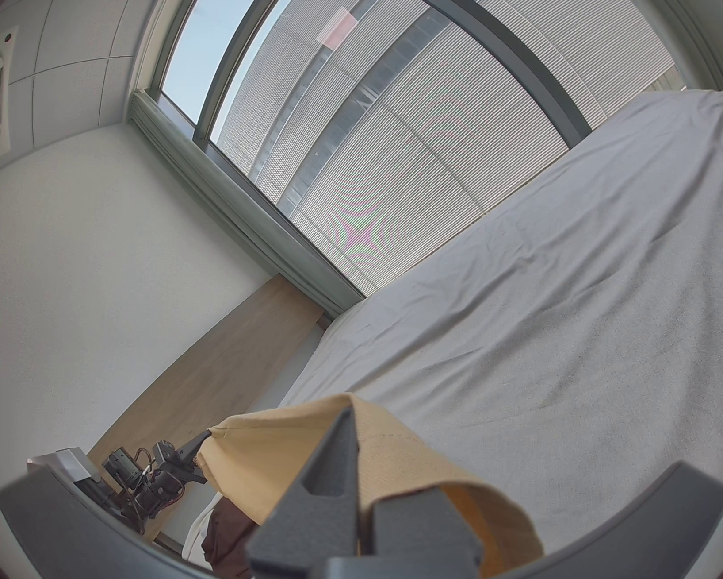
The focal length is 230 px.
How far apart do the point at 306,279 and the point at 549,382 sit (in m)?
1.279

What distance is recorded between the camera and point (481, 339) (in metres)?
0.371

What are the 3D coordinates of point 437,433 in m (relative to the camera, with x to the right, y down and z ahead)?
(0.110, 0.208, 0.291)

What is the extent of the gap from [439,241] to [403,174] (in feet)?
1.247

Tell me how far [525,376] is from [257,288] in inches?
56.05

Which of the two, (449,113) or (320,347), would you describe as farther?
(320,347)

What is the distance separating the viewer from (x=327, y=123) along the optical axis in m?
1.000

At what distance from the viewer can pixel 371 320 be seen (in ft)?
3.043

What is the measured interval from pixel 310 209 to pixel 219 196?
0.593 m

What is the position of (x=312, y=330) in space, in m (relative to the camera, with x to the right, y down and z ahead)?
(-0.303, 0.258, 1.403)

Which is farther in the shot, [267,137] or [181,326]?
[267,137]

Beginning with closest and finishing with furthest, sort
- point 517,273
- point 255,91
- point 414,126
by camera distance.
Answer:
point 517,273 → point 414,126 → point 255,91

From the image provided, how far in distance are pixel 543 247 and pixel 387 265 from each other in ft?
3.060

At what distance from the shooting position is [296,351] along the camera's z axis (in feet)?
4.079

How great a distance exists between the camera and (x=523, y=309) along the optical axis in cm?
33.7

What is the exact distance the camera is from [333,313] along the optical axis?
144.2 cm

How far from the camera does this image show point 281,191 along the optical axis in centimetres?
130.6

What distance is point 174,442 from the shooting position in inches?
25.40

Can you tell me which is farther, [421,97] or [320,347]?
[320,347]

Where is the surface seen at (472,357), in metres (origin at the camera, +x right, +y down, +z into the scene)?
(0.187, 0.115, 0.357)

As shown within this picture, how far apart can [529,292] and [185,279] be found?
1472mm

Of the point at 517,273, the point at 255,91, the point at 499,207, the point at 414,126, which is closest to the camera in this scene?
the point at 517,273

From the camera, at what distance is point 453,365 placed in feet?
1.246
